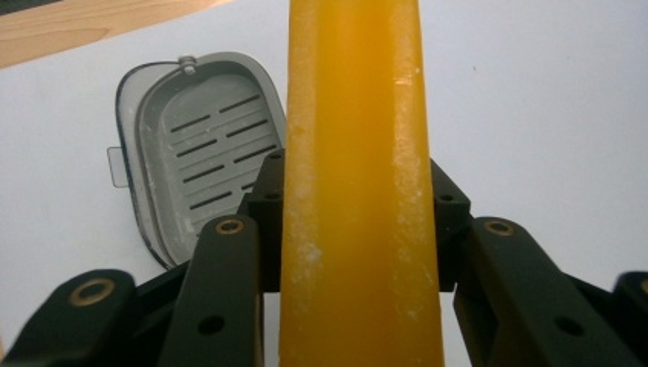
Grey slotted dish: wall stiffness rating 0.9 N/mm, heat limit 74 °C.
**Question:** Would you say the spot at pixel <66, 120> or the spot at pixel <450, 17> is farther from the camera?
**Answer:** spot at pixel <450, 17>

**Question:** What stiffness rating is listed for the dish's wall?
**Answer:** 0.9 N/mm

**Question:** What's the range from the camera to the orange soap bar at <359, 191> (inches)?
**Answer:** 2.9

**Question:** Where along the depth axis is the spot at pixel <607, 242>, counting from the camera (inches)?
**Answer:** 9.6

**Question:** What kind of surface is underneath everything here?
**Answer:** There is a plain white surface, with some light wood showing at the corner.

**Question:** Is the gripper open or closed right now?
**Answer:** It is partly open, with its jaws on either side of something.

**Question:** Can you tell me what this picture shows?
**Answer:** A dark gripper is around a long yellow-orange bar, with a grey slotted dish lying behind it.

